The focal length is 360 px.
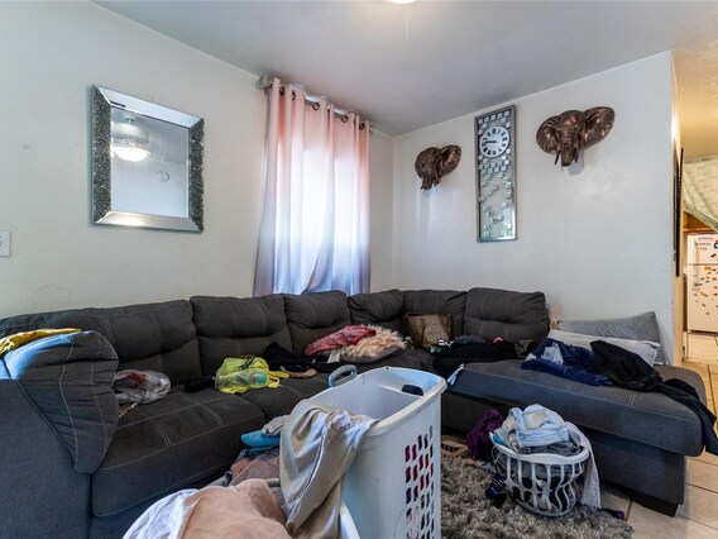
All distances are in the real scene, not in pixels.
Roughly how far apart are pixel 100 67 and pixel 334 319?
6.63ft

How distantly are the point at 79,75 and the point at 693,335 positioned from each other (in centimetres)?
784

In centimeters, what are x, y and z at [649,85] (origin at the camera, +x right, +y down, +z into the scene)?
(194, -123, 240)

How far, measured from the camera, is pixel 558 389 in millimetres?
1832

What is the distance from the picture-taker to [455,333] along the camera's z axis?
2.87 m

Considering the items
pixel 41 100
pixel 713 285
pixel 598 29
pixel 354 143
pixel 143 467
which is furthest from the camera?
pixel 713 285

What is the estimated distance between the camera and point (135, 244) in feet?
6.87

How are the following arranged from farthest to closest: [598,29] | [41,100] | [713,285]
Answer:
[713,285] → [598,29] → [41,100]

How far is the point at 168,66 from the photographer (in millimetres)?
2204

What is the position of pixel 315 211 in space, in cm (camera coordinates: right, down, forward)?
(-36, -47, 296)

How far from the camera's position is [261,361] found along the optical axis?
201cm

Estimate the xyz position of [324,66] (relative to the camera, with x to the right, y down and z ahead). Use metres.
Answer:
(-0.24, -1.40, 2.49)

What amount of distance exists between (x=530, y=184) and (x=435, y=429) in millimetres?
2463

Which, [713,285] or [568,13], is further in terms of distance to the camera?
[713,285]

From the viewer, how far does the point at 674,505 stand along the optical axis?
1.53 meters

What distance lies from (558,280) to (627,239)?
532 mm

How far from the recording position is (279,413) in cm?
162

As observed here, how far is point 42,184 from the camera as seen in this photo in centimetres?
179

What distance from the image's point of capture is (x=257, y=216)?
104 inches

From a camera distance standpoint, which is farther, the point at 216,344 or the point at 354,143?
the point at 354,143

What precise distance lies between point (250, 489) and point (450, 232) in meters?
2.94

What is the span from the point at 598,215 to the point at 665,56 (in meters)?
1.06
